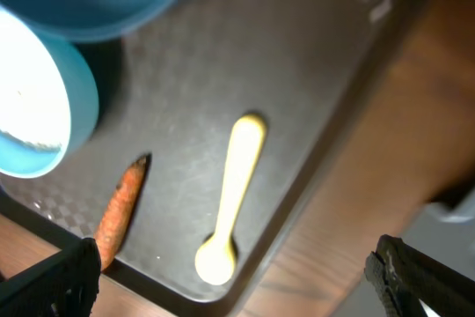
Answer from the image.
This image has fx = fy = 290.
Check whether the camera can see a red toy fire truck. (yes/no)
No
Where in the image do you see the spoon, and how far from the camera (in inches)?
(233, 190), 8.7 inches
